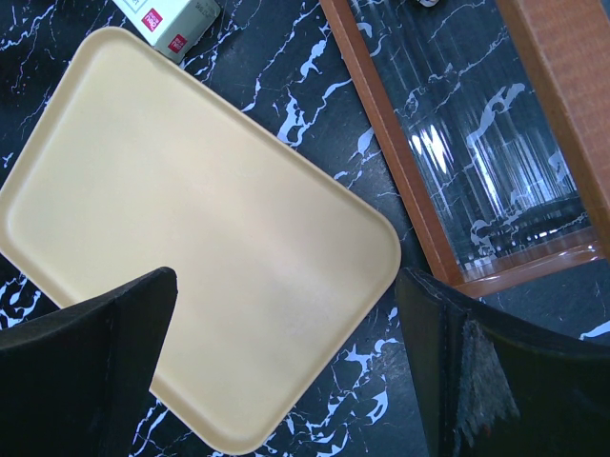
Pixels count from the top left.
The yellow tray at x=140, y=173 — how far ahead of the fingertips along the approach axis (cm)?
15.0 centimetres
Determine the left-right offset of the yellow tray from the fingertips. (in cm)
Left by 12.4 centimetres
